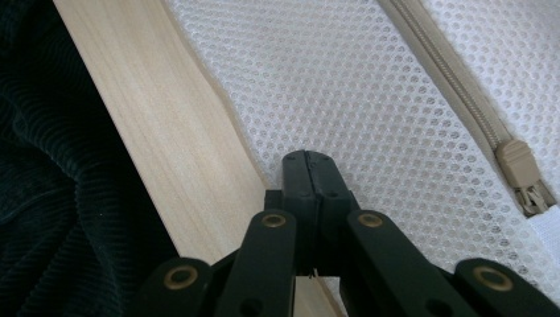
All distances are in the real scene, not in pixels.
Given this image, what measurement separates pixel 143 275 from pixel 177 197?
0.132 feet

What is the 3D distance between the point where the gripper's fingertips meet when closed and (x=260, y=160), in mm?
17

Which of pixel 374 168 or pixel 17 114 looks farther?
pixel 17 114

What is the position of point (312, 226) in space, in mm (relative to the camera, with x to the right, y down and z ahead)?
(8, 17, 73)

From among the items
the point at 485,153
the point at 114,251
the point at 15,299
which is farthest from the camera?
the point at 15,299

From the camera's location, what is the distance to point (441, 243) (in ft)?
0.32

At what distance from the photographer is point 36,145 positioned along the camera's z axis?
0.420 ft

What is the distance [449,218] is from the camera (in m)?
0.10

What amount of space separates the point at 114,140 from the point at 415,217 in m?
0.13

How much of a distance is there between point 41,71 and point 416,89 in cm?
18.7

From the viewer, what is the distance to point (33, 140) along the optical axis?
0.13 metres

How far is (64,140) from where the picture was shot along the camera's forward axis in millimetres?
127

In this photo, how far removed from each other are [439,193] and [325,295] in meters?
0.06

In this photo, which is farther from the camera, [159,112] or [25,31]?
[25,31]

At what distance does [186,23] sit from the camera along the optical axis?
123mm

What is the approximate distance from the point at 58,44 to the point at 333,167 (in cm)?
17.3

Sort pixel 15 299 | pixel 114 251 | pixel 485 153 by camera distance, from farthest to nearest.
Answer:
pixel 15 299 > pixel 114 251 > pixel 485 153

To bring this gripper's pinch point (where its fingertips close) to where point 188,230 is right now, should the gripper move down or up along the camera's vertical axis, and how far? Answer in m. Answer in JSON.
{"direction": "down", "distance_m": 0.022}

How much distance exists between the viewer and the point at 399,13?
113 mm

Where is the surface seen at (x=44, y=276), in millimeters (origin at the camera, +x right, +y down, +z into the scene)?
(-122, 61, 147)

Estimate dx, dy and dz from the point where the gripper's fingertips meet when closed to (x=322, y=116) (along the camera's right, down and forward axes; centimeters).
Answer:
(0.8, -2.3, 0.0)

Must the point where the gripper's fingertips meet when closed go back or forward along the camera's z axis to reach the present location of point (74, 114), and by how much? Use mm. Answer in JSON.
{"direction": "forward", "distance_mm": 23}

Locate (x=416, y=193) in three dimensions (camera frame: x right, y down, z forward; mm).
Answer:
(51, 13, 106)

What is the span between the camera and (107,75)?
12.4 cm

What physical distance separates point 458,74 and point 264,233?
0.320 ft

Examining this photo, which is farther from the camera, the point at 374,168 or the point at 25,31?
the point at 25,31

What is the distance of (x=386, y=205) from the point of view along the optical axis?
4.19 inches
